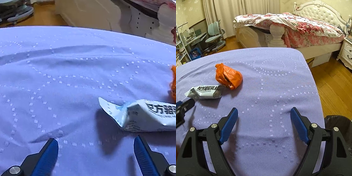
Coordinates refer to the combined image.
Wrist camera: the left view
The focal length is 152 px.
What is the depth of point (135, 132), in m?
0.138
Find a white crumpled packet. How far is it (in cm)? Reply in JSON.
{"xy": [152, 116], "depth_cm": 12.3}
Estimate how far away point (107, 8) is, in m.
0.762
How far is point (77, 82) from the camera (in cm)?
17.3
